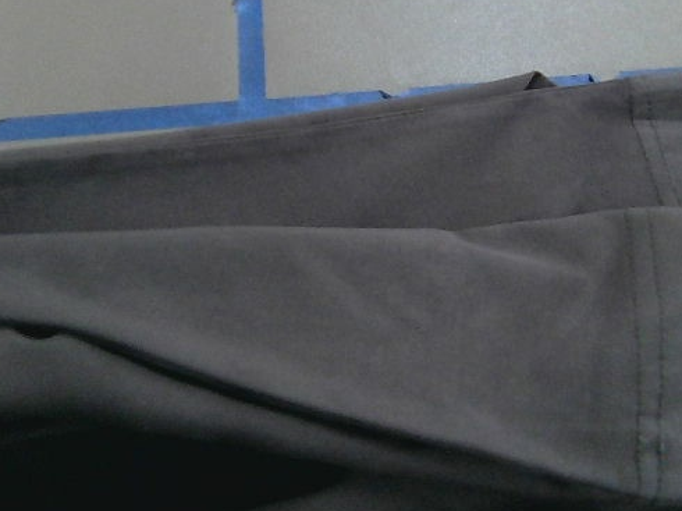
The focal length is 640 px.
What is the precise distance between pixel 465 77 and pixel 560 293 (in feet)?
0.305

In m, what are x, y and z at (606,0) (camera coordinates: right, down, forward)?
(0.107, -0.103, 0.249)

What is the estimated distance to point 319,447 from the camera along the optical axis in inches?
7.01

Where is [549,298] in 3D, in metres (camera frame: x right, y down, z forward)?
(0.062, 0.013, 0.189)

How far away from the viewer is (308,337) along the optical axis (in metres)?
0.185

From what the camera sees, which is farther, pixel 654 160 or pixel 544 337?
pixel 654 160

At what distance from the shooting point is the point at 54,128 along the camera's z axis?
23.4 centimetres

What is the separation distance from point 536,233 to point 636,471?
73mm

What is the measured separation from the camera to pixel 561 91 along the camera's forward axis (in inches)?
8.85

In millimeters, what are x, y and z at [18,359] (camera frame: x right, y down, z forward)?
(-87, 28, 182)

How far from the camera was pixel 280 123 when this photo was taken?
0.739 ft

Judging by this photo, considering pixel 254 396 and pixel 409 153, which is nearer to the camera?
pixel 254 396

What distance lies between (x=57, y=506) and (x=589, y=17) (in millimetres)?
246

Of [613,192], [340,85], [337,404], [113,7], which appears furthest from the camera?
[113,7]

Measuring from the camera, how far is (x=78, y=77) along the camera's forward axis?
0.798 ft

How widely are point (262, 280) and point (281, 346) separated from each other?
0.020 meters

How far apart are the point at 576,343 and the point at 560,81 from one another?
0.335 feet

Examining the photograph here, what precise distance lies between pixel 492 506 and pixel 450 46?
0.163 m

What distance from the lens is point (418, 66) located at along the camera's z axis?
239 millimetres

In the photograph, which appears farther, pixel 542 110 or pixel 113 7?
pixel 113 7

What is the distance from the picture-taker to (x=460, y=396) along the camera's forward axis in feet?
0.592

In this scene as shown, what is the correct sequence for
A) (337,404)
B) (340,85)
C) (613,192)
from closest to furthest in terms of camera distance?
1. (337,404)
2. (613,192)
3. (340,85)

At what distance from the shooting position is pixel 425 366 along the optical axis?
0.600 feet
